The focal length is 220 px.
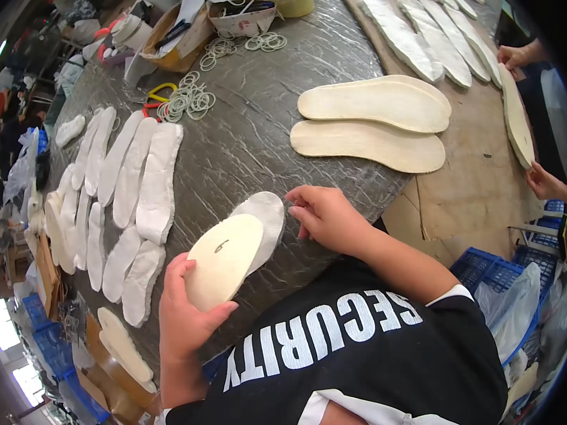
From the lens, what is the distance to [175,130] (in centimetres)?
39.8

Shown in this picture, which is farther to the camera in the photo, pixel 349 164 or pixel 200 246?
pixel 349 164

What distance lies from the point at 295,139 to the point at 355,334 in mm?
304

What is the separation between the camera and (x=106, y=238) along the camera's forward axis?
0.456 m

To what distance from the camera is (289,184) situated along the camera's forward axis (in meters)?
0.370

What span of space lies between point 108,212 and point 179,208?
0.260 m

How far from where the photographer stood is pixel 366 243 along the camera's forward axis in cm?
25.4

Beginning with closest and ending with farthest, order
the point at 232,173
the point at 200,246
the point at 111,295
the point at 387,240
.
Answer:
the point at 387,240
the point at 200,246
the point at 232,173
the point at 111,295

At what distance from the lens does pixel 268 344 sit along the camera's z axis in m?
0.229

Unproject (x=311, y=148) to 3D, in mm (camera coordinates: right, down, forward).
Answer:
(48, -107, 353)

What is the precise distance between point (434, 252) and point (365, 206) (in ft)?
3.182

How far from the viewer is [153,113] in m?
0.429

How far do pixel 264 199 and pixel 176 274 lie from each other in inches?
7.34

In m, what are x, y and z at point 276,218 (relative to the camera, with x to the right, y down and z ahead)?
(-0.012, 0.010, 0.355)

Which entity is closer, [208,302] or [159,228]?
[208,302]

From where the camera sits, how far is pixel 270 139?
1.227 ft

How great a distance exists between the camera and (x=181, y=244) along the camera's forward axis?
415mm

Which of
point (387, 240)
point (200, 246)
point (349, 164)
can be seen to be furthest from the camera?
point (349, 164)

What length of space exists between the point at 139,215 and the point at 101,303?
39.6cm

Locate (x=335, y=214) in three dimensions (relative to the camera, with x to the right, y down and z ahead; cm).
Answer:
(6.4, 0.2, 26.1)

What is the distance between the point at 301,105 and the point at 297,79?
6.5 cm

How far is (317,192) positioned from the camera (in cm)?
28.2

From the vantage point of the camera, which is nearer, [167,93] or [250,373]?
[250,373]
